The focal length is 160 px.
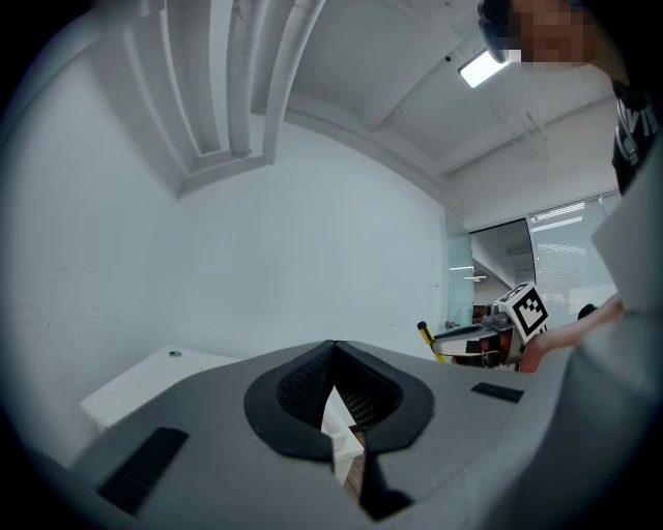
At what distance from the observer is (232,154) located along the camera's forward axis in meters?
0.837

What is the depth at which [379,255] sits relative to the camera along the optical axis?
1.223 m

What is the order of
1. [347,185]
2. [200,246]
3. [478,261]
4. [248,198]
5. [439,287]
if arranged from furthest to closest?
[478,261], [439,287], [347,185], [248,198], [200,246]

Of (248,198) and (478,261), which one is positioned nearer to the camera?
(248,198)

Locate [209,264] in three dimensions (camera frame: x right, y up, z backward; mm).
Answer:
(-684, 4, -735)

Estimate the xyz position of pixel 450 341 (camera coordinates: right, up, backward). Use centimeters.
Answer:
(18.3, -11.9, -19.6)

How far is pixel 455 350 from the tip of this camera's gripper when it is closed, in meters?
0.211

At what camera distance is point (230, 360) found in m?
0.630

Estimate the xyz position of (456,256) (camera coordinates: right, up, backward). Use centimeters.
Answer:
(158.1, 11.5, -170.1)

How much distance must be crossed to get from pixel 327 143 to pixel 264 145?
0.629 m

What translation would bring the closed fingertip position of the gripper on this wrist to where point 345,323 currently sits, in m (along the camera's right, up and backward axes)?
(0.077, -0.347, -0.917)

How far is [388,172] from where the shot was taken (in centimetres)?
144.8

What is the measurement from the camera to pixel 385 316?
3.867 feet

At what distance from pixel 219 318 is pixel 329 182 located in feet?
3.862

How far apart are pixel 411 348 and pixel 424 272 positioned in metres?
0.748

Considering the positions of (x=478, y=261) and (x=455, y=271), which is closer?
(x=455, y=271)

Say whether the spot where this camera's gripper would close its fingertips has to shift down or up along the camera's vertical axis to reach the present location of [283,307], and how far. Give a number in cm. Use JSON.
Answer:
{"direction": "down", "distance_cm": 19.9}

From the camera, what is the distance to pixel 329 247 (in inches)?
41.39

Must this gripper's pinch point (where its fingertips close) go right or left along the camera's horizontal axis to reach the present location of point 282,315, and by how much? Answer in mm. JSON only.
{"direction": "left", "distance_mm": 306}

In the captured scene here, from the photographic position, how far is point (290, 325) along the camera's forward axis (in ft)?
2.886

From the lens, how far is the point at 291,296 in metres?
0.906

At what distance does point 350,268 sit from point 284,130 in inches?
49.18

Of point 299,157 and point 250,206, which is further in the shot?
point 299,157

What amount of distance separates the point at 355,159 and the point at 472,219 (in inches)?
83.31

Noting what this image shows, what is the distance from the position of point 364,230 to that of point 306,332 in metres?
0.851

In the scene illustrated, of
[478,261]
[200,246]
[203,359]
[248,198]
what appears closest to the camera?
[203,359]

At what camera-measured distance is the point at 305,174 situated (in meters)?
1.044
